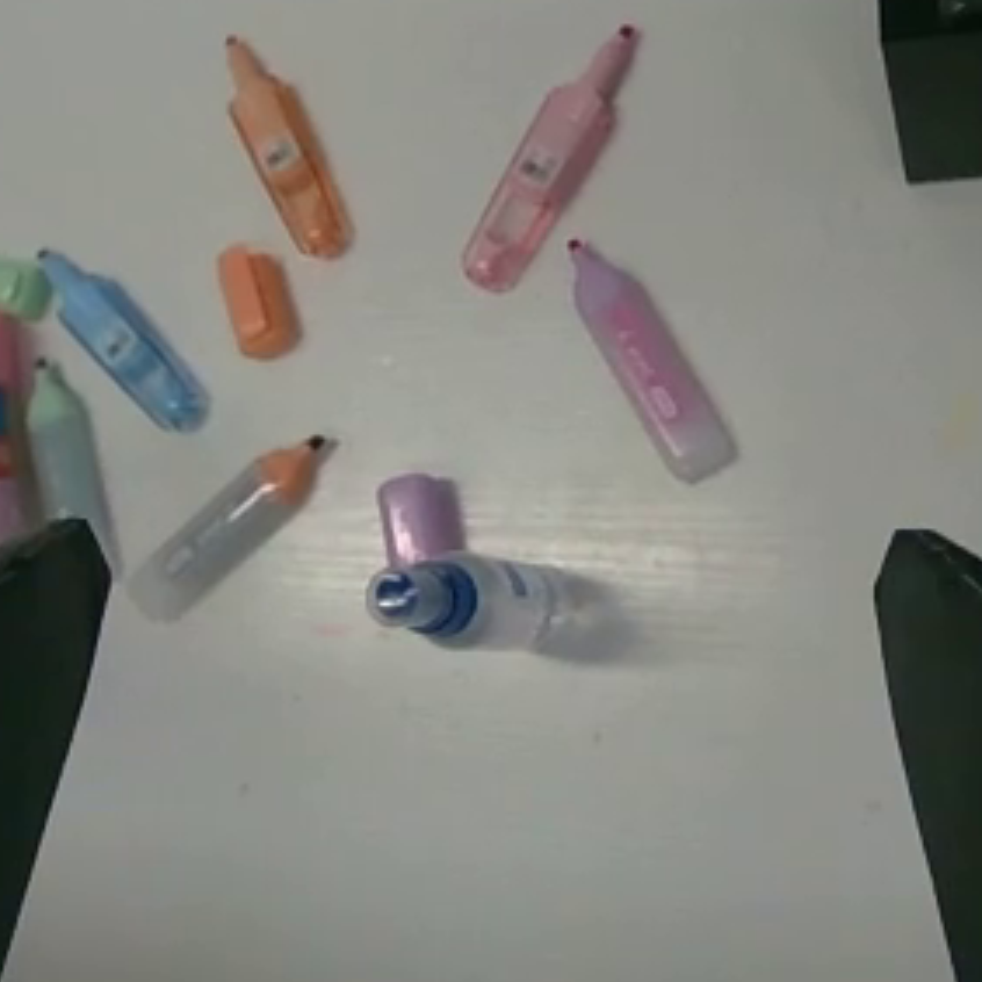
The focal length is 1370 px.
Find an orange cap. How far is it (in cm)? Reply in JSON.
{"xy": [255, 301], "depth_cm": 55.8}
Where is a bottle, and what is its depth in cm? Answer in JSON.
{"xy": [478, 600], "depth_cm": 42.8}
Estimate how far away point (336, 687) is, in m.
0.534
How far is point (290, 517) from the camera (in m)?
0.552
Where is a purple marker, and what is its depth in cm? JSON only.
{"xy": [645, 360], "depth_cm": 50.7}
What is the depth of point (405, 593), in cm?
39.8
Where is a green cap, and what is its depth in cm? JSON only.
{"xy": [1, 283], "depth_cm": 60.4}
